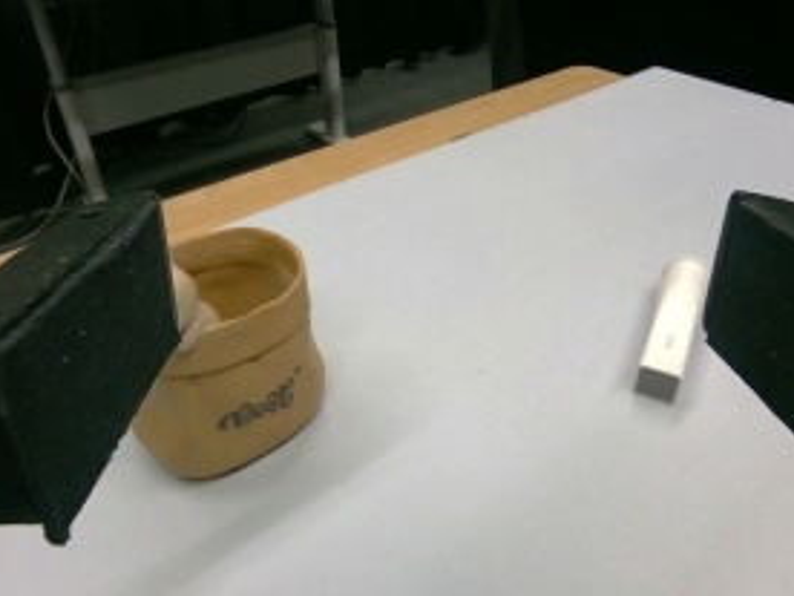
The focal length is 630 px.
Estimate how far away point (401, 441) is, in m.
0.276
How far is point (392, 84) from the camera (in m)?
2.476
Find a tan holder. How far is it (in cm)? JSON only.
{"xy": [237, 390], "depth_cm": 24.0}
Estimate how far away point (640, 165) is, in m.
0.483
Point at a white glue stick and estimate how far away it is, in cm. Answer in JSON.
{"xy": [683, 283], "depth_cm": 32.4}
